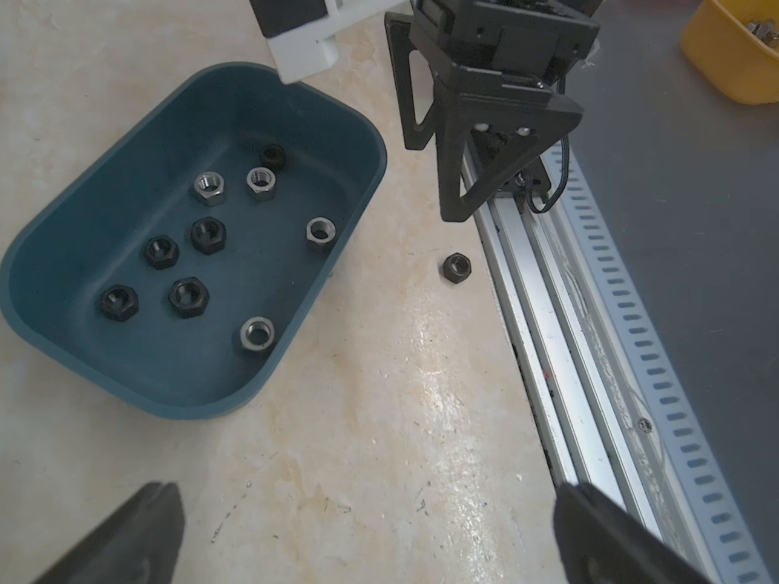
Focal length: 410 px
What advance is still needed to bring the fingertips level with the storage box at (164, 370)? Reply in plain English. The fingertips would draw even with the storage box at (164, 370) after a forward move of 0.147 m.
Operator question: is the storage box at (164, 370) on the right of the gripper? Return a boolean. False
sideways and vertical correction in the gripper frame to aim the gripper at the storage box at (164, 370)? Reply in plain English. Aligning the claw with the storage box at (164, 370) in gripper coordinates takes 0.125 m to the left and 0.091 m down.
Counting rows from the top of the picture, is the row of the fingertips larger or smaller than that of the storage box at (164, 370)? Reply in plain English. The row number is larger for the fingertips.
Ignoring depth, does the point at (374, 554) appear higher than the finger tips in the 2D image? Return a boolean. False.
